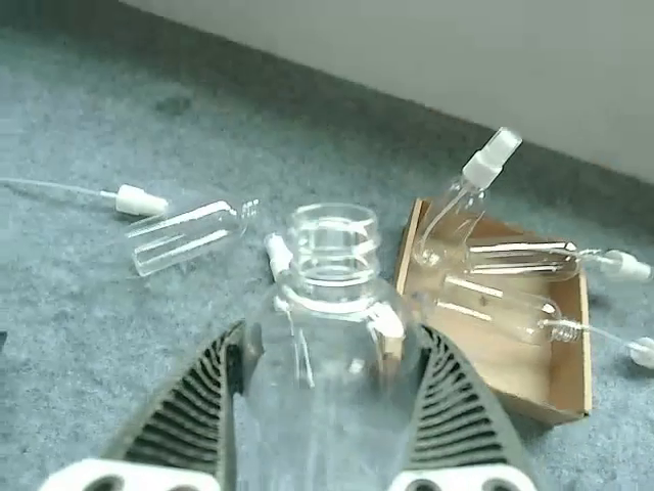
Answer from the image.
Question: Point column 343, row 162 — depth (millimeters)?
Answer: I'd estimate 442 mm.

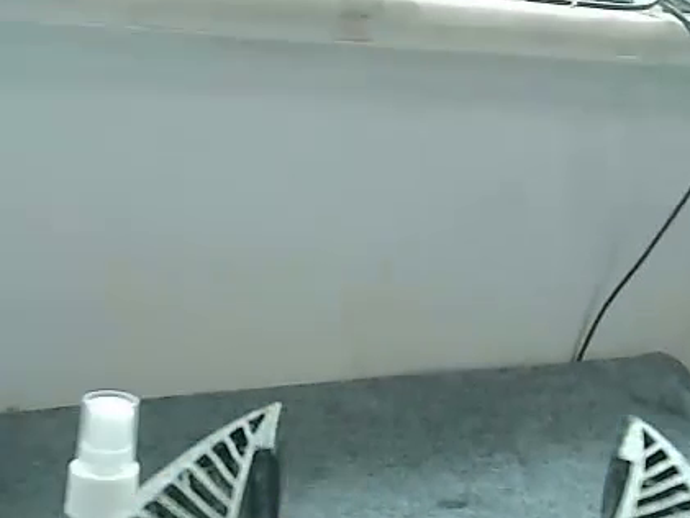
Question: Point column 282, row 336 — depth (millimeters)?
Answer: I'd estimate 501 mm.

